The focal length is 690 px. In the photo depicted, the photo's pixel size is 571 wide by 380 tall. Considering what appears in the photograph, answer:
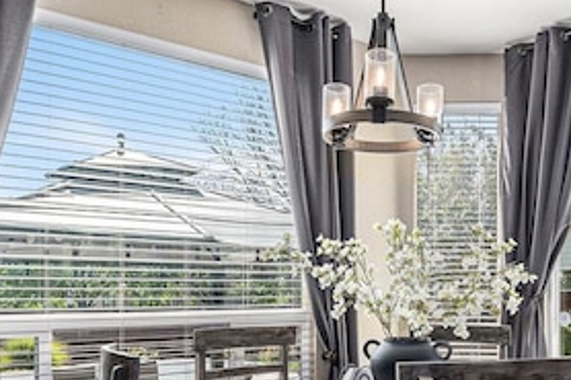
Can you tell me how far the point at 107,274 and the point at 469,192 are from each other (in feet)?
7.13

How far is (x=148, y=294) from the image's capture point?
3.47 metres

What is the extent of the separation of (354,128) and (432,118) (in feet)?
1.02

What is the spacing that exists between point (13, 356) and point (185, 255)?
2.92 ft

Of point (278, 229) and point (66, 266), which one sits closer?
point (66, 266)

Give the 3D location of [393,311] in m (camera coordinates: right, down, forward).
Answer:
(0.34, 0.38, 2.15)

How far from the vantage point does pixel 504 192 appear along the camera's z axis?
4134mm

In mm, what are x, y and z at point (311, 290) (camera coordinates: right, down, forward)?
(143, 546, 3738)

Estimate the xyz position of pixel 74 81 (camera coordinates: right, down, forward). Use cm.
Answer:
(-91, -47, 344)

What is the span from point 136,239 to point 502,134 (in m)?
2.24

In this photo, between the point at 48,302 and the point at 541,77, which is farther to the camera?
the point at 541,77

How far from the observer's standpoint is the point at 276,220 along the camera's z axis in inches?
153

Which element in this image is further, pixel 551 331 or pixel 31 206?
pixel 551 331

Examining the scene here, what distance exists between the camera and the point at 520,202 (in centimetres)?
397

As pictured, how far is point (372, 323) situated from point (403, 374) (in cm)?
277

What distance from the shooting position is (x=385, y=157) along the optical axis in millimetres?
4300

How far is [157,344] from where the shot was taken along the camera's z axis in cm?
345

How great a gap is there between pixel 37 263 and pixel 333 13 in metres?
1.99

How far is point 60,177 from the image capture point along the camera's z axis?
132 inches

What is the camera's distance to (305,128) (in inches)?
150

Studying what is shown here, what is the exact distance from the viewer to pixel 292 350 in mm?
3902
